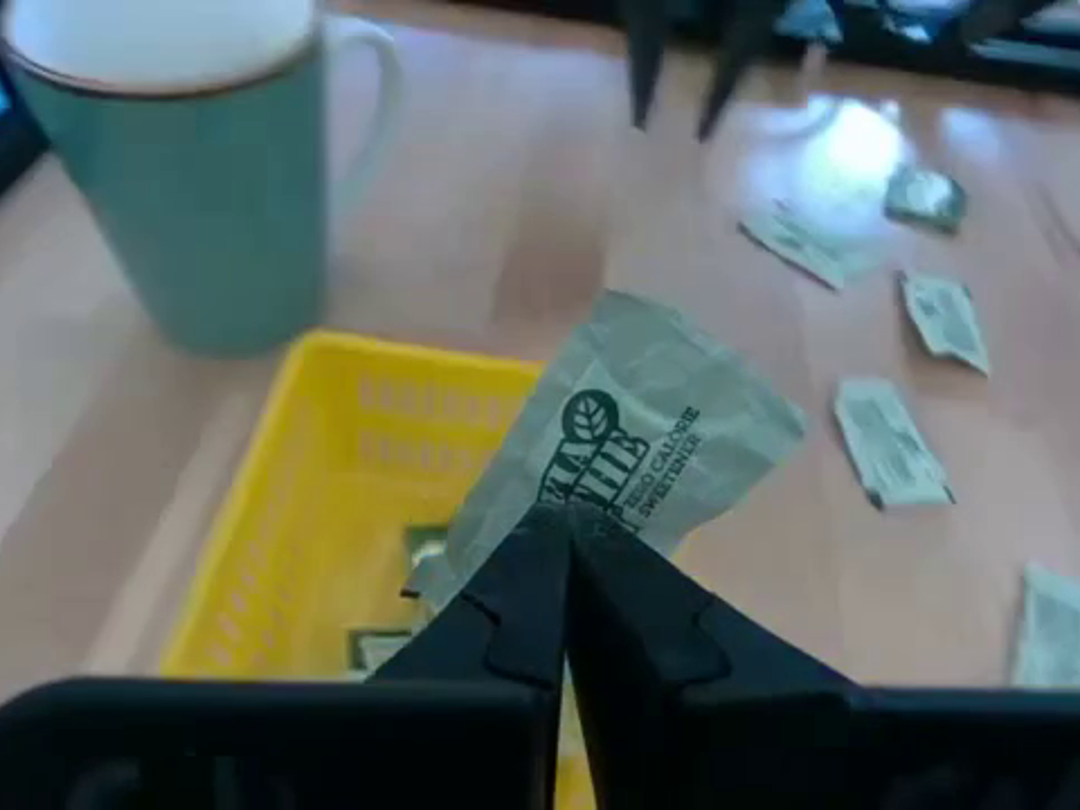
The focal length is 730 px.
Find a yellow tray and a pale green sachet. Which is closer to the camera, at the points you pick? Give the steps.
Yellow tray: pixel (385, 419), depth ~ 24.5 cm
Pale green sachet: pixel (651, 430), depth ~ 11.3 cm
Comparison: 11.3 < 24.5
Answer: pale green sachet
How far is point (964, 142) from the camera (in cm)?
44.6
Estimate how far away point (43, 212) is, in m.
0.34
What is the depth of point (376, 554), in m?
0.24
